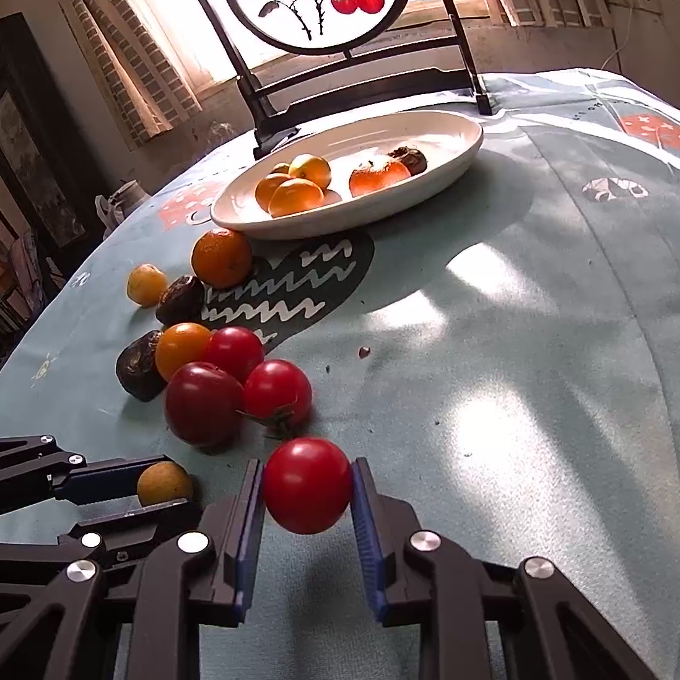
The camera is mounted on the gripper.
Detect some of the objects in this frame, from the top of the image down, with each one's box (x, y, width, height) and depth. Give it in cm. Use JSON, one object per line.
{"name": "white oval plate", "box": [211, 110, 273, 130], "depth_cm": 29.7}
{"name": "dark brown dried fruit", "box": [388, 146, 39, 31], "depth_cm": 25.7}
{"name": "orange fruit", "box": [288, 154, 43, 37], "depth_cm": 29.5}
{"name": "orange fruit", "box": [349, 156, 62, 41], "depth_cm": 22.8}
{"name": "orange fruit", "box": [255, 173, 37, 39], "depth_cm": 29.0}
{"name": "orange fruit", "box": [268, 179, 57, 38], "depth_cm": 26.1}
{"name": "orange fruit", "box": [191, 228, 62, 61], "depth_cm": 26.0}
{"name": "orange fruit", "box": [126, 264, 42, 43], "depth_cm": 31.0}
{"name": "dark brown dried fruit", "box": [156, 275, 50, 51], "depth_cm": 26.7}
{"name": "orange fruit", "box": [155, 323, 56, 57], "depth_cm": 20.1}
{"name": "dark brown dried fruit", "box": [115, 330, 52, 72], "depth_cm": 22.1}

